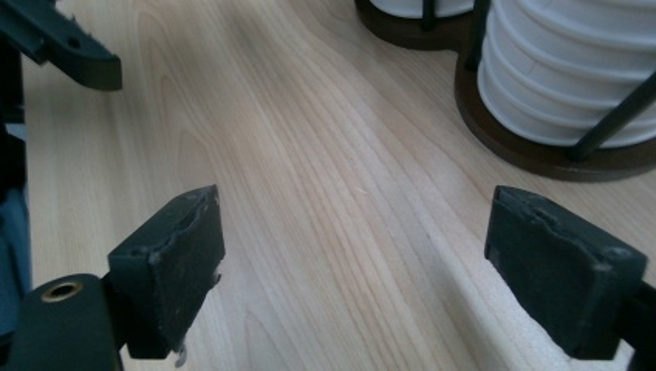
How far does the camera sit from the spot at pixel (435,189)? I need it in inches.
Approx. 6.5 inches.

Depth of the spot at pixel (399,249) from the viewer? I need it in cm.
Approx. 15.8 centimeters.

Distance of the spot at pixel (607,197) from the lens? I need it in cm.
Approx. 14.4 centimeters.

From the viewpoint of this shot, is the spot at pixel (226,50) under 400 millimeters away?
Yes.

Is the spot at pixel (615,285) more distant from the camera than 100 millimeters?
No.

